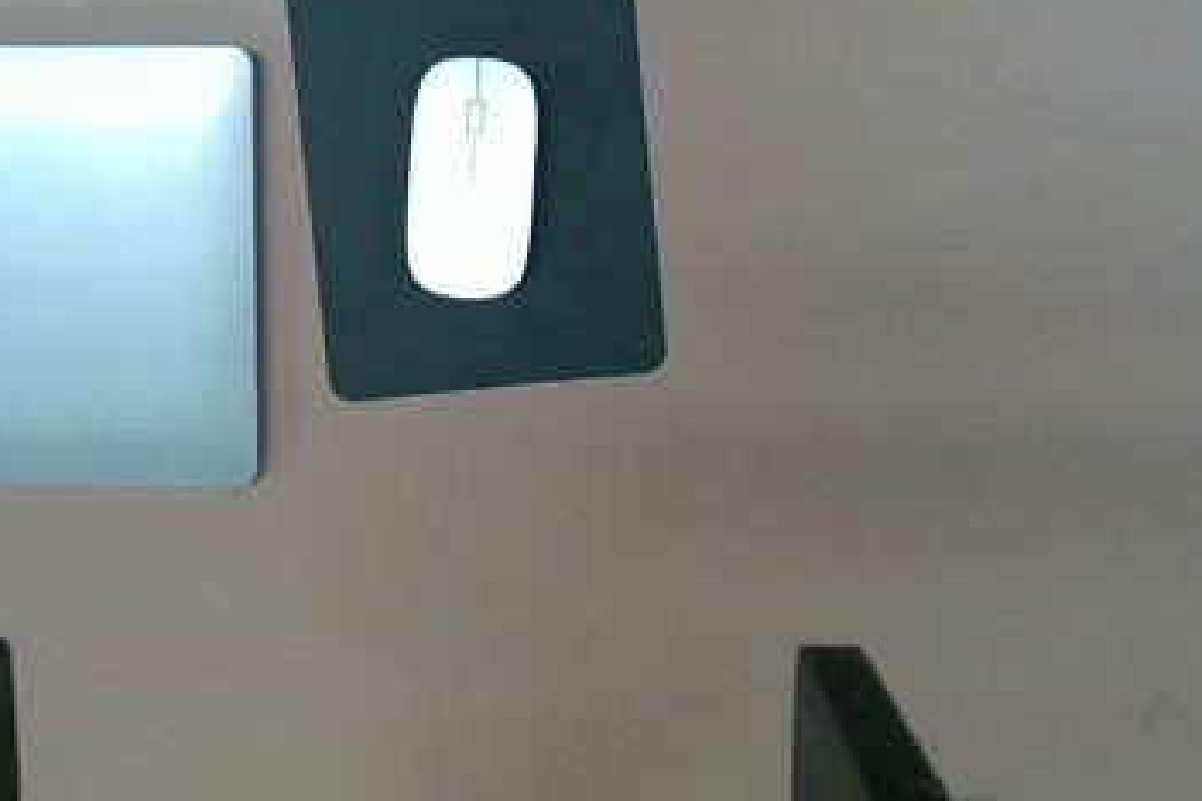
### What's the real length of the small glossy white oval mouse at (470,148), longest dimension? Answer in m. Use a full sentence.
Tip to tip, the small glossy white oval mouse at (470,148) measures about 0.111 m.

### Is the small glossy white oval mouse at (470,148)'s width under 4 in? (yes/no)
Yes.

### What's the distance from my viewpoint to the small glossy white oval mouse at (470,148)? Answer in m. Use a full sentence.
The camera is separated from the small glossy white oval mouse at (470,148) by 0.609 m.

